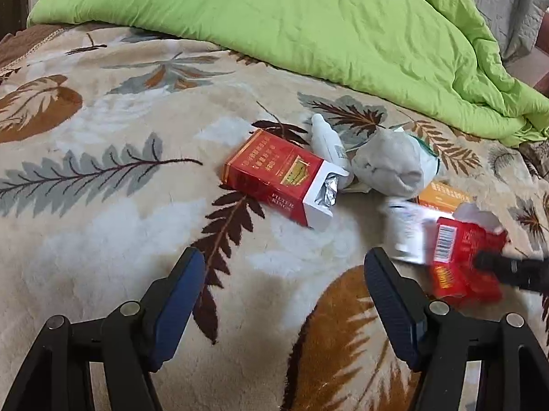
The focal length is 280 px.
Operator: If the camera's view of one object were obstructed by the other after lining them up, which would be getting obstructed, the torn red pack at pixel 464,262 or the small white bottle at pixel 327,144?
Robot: the small white bottle
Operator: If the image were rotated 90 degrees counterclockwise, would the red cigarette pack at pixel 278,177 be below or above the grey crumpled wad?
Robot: below
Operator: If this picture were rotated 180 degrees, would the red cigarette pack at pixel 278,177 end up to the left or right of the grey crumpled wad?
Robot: right
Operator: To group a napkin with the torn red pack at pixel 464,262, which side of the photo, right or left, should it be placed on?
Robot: right
